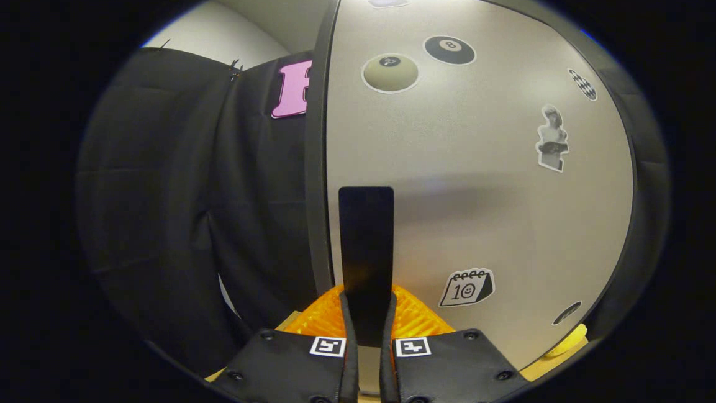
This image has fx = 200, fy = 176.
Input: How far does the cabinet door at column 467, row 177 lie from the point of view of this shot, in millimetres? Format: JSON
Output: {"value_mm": 122}
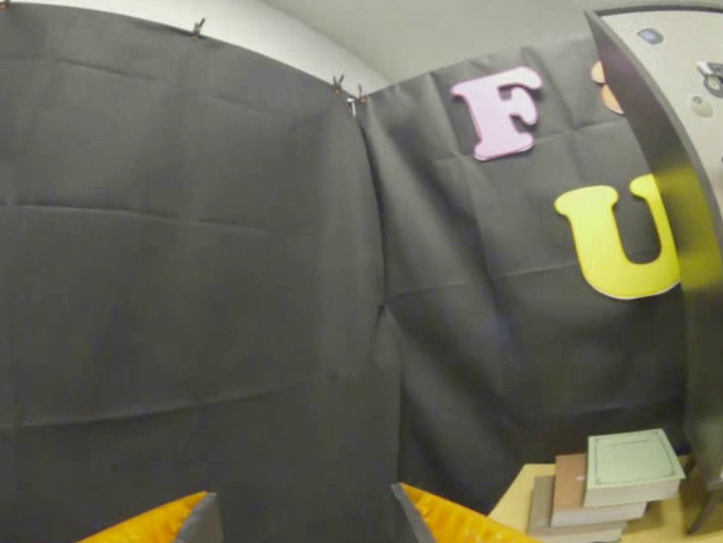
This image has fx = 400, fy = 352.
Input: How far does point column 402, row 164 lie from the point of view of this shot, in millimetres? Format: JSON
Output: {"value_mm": 1158}
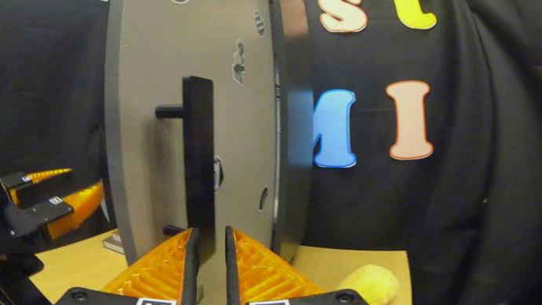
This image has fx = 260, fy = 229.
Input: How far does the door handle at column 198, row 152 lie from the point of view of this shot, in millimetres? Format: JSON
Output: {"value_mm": 140}
